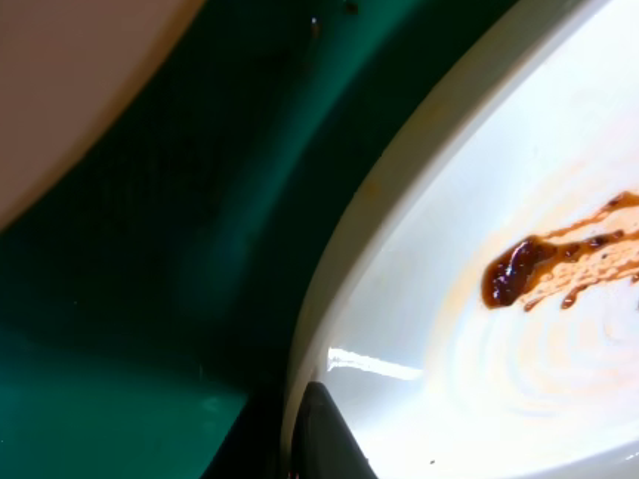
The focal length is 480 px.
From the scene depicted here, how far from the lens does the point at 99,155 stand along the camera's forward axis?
0.198 feet

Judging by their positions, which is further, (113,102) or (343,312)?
(343,312)

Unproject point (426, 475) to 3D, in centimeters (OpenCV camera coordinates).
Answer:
(3.0, 6.6, 13.6)

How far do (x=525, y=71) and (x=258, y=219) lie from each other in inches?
1.71

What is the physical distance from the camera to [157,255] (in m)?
0.072

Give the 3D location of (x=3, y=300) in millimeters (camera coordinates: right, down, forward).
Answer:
(-48, 9, 70)

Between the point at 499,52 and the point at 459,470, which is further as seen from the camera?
the point at 459,470

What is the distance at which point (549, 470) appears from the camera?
15.5cm

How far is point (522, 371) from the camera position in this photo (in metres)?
0.115

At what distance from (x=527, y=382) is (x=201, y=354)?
7.9cm

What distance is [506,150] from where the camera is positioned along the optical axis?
0.075 metres

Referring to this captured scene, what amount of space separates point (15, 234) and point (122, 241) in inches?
0.56

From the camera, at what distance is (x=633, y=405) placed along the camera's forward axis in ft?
0.477

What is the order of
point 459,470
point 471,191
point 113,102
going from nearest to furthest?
point 113,102, point 471,191, point 459,470

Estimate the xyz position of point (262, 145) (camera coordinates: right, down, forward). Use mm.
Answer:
(-8, -13, 66)

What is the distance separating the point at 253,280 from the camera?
80 mm

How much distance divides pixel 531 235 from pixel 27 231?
0.081m

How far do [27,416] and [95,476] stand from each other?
2.8 centimetres

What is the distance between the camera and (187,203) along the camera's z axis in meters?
0.068

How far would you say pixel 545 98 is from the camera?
0.071 meters

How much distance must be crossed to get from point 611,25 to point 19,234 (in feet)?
0.283

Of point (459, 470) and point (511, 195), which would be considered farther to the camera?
point (459, 470)

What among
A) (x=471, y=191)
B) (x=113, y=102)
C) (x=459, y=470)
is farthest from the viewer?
(x=459, y=470)
